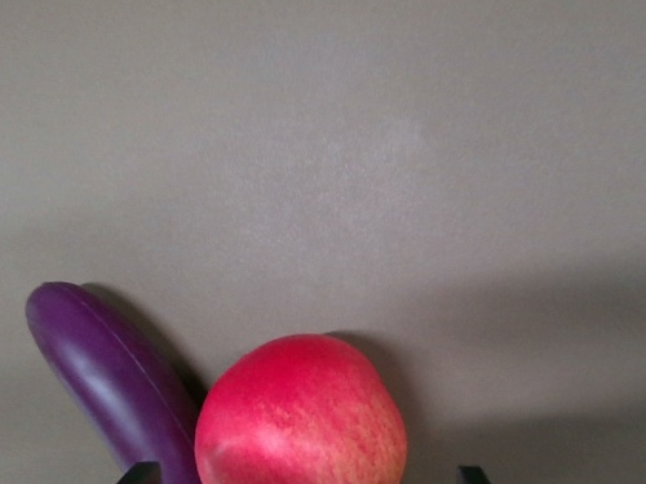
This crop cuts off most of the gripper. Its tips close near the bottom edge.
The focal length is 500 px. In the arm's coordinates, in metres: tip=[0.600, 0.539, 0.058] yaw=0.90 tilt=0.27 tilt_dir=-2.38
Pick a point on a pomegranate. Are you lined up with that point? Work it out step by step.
Pomegranate: pixel (300, 431)
Where the gripper would land: (312, 476)
Gap right in the picture ≈ -0.001 m
Gap up in the picture ≈ 0.017 m
Picture right, in the arm's axes = (cos(yaw), sin(yaw)) = (cos(0.90), sin(0.90)) = (0.622, 0.783)
Picture up, in the arm's axes = (-sin(yaw), cos(yaw)) = (-0.783, 0.622)
Move = gap right · picture right + gap up · picture up = -0.001 · (0.622, 0.783) + 0.017 · (-0.783, 0.622) = (-0.014, 0.010) m
New position = tip + move = (0.600, 0.539) + (-0.014, 0.010) = (0.586, 0.549) m
Distance to move = √((-0.014)² + 0.010²) = 0.017 m
Lined up (within 0.02 m)? 0.017 < 0.02, so yes
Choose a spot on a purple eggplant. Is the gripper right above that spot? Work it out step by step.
Purple eggplant: pixel (125, 386)
Where the gripper would land: (312, 476)
Gap right in the picture ≈ -0.091 m
Gap up in the picture ≈ 0.018 m
Picture right, in the arm's axes = (cos(yaw), sin(yaw)) = (cos(0.90), sin(0.90)) = (0.622, 0.783)
Picture up, in the arm's axes = (-sin(yaw), cos(yaw)) = (-0.783, 0.622)
Move = gap right · picture right + gap up · picture up = -0.091 · (0.622, 0.783) + 0.018 · (-0.783, 0.622) = (-0.071, -0.060) m
New position = tip + move = (0.600, 0.539) + (-0.071, -0.060) = (0.529, 0.479) m
Distance to move = √((-0.071)² + (-0.060)²) = 0.093 m
Lined up (within 0.02 m)? 0.093 ≥ 0.02, so no
